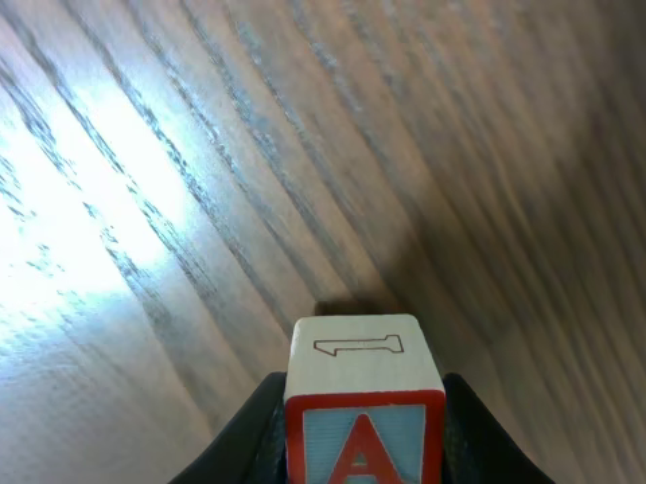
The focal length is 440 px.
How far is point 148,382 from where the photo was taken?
0.12 m

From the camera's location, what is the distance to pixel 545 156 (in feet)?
0.32

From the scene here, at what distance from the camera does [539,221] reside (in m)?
0.10

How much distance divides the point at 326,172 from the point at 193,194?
32 mm

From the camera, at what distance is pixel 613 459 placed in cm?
12.5

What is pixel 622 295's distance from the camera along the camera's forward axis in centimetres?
10.8

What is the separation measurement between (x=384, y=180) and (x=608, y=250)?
6.1 cm

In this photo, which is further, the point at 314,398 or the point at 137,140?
the point at 137,140

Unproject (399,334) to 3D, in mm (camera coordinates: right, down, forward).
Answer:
(17, 21, 98)

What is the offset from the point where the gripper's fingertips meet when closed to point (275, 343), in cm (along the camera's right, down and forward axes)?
(-2.0, -0.7, 2.2)

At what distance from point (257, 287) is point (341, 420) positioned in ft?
0.14

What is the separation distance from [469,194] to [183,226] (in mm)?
69

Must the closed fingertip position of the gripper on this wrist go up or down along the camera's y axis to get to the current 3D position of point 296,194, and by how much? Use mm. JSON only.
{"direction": "up", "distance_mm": 45}

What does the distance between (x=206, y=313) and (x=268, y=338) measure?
0.02 metres

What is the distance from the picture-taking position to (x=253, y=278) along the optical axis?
0.366 feet

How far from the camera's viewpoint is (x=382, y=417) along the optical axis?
0.08 meters

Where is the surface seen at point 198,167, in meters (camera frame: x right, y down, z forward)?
(-0.028, -0.017, 0.103)

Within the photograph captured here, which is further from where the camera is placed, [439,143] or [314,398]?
[439,143]

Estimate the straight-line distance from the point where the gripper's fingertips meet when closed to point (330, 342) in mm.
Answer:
13

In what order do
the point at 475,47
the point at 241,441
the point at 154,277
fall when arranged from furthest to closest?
the point at 154,277 > the point at 475,47 > the point at 241,441

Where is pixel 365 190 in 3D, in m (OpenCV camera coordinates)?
(0.010, -0.012, 0.103)

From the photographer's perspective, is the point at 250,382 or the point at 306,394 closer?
the point at 306,394

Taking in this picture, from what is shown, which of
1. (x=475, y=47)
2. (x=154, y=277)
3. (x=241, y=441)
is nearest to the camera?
(x=241, y=441)

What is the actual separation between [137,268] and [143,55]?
0.05 m

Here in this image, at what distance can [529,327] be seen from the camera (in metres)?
0.11

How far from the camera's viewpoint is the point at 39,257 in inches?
4.42

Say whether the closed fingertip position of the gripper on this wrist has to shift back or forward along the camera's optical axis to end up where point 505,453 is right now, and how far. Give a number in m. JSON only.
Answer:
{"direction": "back", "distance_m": 0.035}
